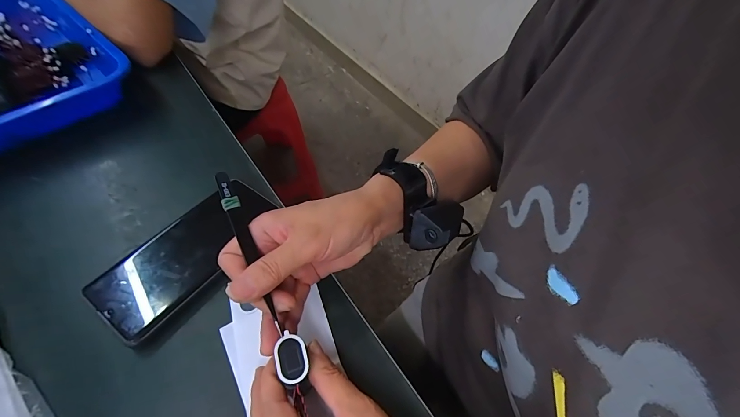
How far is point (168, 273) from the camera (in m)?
0.29
